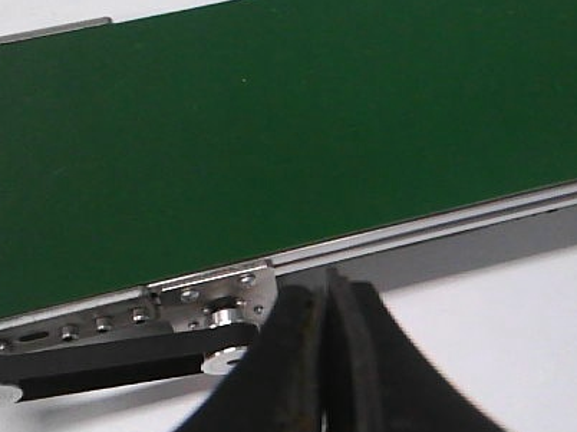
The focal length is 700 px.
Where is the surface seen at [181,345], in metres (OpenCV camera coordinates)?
(-0.044, 0.054, 0.301)

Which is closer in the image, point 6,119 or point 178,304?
point 178,304

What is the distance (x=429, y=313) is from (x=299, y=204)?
98 mm

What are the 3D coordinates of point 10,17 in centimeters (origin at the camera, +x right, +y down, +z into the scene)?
(-18.3, -13.1, 46.9)

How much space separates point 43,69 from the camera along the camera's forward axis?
35.3cm

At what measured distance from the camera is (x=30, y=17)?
1.534 feet

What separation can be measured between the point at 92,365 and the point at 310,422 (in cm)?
22.6

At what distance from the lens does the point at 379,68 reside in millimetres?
341

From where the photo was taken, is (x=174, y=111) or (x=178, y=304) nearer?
(x=178, y=304)

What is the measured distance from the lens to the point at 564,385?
0.334 metres

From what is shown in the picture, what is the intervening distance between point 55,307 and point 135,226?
45mm

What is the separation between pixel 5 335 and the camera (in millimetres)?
291

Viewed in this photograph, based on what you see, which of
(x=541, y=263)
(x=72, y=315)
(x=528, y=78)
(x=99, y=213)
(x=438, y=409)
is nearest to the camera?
(x=438, y=409)

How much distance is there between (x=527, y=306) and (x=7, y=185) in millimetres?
253

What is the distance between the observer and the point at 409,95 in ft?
1.090

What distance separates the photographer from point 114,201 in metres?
0.314

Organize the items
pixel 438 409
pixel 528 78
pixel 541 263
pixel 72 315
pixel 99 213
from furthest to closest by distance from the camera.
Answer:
pixel 541 263 > pixel 528 78 > pixel 99 213 > pixel 72 315 > pixel 438 409

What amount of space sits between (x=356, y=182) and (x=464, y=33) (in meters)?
0.105

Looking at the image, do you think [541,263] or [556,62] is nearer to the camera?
[556,62]

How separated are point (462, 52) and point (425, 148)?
0.062 m

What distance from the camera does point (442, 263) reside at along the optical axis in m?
0.363

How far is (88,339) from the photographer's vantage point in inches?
12.06

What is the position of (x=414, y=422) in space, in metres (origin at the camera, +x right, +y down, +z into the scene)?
(0.013, 0.021, 0.074)
